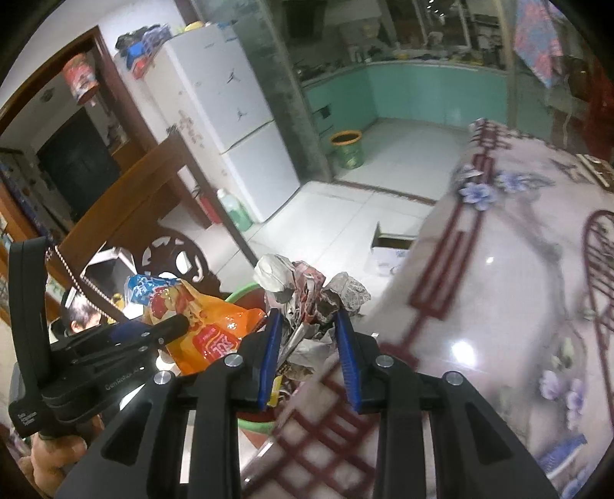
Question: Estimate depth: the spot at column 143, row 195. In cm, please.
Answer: 40.6 cm.

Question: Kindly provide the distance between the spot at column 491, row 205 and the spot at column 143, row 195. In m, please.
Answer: 0.634 m.

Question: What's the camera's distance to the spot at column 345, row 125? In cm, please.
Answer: 197.2 cm.

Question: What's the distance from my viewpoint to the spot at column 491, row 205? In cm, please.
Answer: 25.0 cm.

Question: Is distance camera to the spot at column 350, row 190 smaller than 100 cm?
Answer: No.

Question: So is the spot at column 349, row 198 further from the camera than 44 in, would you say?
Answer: Yes.

